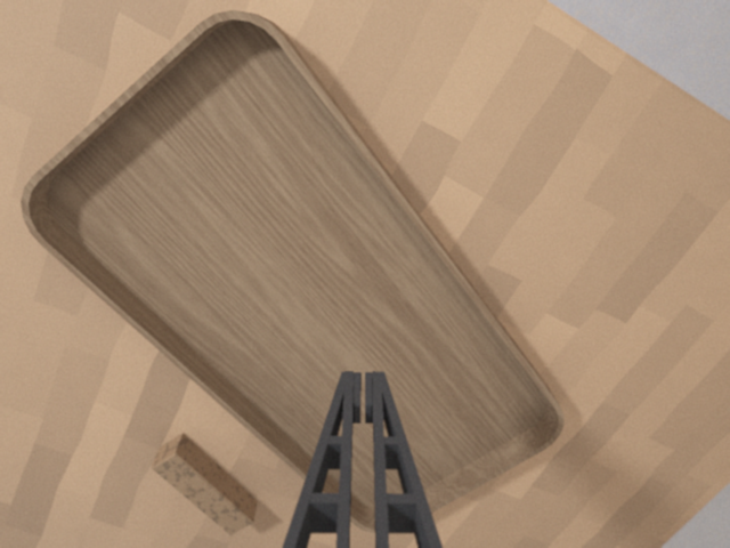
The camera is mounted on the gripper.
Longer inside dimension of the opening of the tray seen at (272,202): 23.1 centimetres
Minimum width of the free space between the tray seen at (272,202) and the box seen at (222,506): 3.7 centimetres
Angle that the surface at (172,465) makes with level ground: 1°
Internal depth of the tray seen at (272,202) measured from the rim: 1.4 centimetres
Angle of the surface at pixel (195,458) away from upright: 0°
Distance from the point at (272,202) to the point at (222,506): 15.9 centimetres
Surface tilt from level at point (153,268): 0°
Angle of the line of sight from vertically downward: 25°
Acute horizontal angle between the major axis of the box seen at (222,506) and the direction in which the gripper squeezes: 56°
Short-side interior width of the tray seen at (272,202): 11.7 centimetres
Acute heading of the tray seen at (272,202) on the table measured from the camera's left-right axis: 53°
